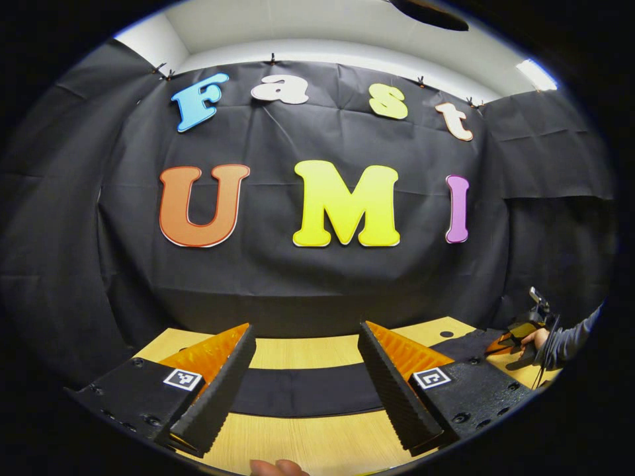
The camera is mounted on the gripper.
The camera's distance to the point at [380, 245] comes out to 68.2 cm.
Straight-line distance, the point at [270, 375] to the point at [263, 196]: 57.0 cm.
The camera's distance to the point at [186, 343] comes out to 47.4 cm.
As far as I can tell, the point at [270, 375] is 40.7 cm from the camera.
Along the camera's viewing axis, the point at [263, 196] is 61.8 cm out.
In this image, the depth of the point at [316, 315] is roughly 63.9 cm.
